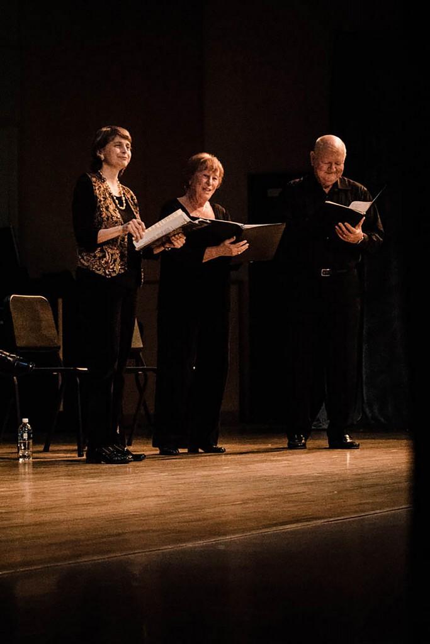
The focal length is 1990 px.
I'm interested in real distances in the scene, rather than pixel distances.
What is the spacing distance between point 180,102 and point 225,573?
11.9 metres

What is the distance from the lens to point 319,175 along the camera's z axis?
942 cm

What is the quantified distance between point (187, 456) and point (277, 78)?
256 inches

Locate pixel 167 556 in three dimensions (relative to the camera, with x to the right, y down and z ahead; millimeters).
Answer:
(-89, 445, 3761)

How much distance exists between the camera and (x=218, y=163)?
29.1 ft

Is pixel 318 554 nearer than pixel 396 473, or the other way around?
pixel 318 554

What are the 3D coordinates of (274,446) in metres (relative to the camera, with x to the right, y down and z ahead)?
(0.31, 0.64, 10.17)

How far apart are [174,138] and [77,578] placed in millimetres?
11861

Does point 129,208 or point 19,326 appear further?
point 19,326

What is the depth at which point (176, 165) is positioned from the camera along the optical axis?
1503 centimetres

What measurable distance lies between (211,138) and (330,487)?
29.4 ft

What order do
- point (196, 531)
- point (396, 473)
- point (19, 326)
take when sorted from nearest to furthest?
1. point (196, 531)
2. point (396, 473)
3. point (19, 326)

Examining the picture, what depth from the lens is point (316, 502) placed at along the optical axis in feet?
18.1

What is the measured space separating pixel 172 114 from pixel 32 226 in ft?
4.49

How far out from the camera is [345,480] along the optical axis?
22.1 ft

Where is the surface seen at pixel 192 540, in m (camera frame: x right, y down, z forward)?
(-0.05, 0.46, 4.18)

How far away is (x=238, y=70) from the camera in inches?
591

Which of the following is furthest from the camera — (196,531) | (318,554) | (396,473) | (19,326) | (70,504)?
(19,326)

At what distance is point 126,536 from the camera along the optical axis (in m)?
4.37

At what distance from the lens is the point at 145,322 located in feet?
48.8

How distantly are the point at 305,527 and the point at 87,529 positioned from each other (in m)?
0.51

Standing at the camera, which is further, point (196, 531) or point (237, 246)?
point (237, 246)

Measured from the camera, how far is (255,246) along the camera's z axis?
878cm
